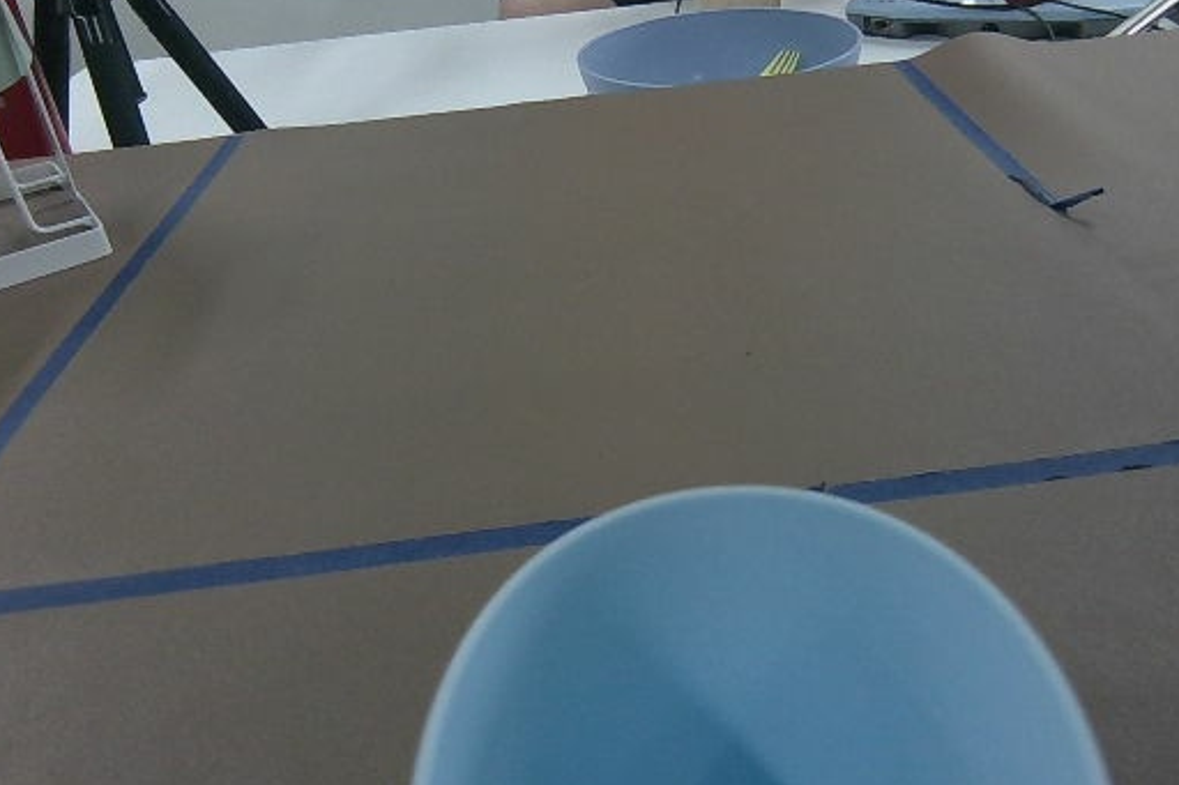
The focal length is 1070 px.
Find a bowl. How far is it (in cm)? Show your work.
Position in the image: (696, 47)
Opposite edges: (578, 61), (855, 29)
Apparent span = √((855 − 578)² + (61 − 29)²) = 279 px
Real span ≈ 19.7 cm
Distance = focal length × real span ÷ apparent span = 1070 × 19.7 ÷ 279 = 75.6 cm
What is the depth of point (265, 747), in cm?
24.4
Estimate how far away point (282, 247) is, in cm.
49.0
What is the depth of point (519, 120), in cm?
61.5
